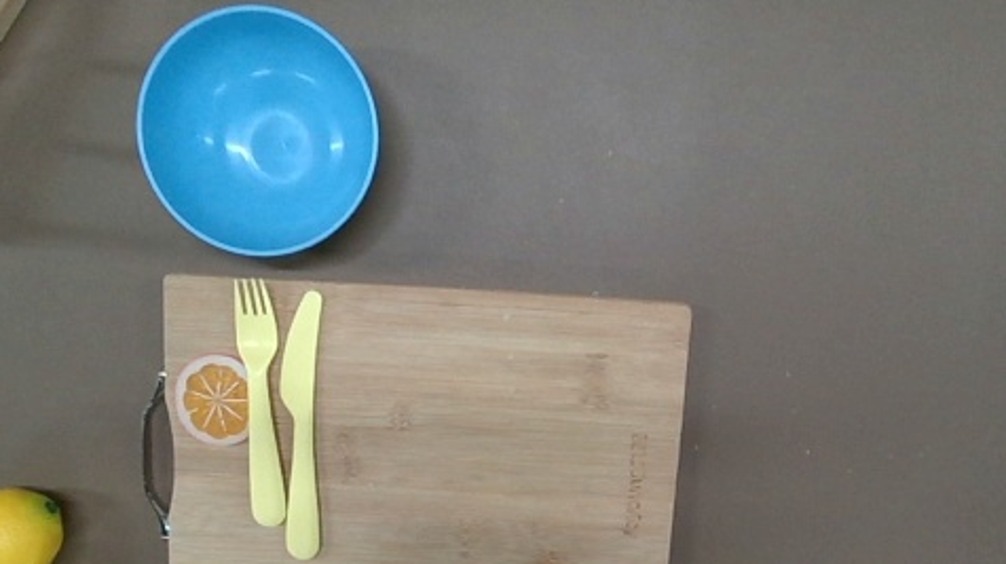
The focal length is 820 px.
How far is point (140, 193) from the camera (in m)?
0.505
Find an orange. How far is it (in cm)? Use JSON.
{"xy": [212, 381], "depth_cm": 51.2}
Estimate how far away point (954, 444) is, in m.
0.533
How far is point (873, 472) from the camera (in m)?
0.536
